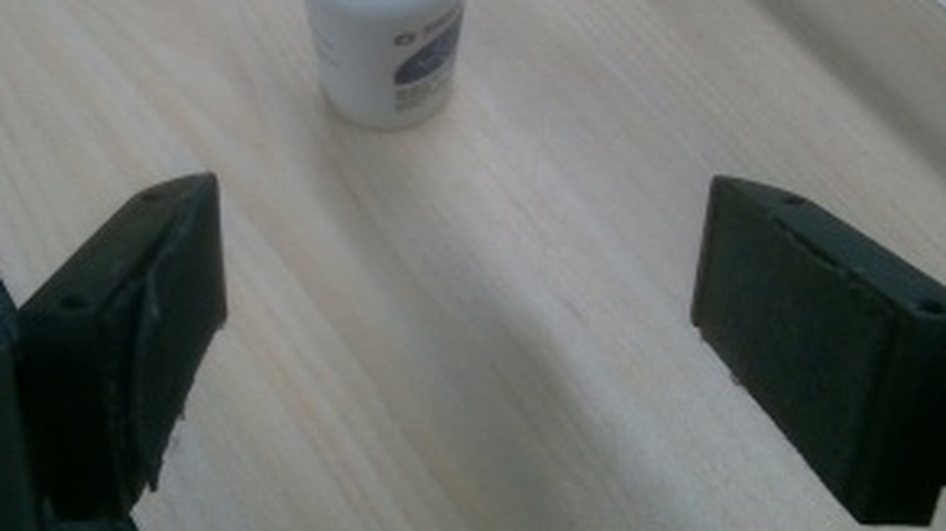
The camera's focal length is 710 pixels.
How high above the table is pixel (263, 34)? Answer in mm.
Approx. 0 mm.
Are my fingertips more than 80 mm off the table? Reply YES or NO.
NO.
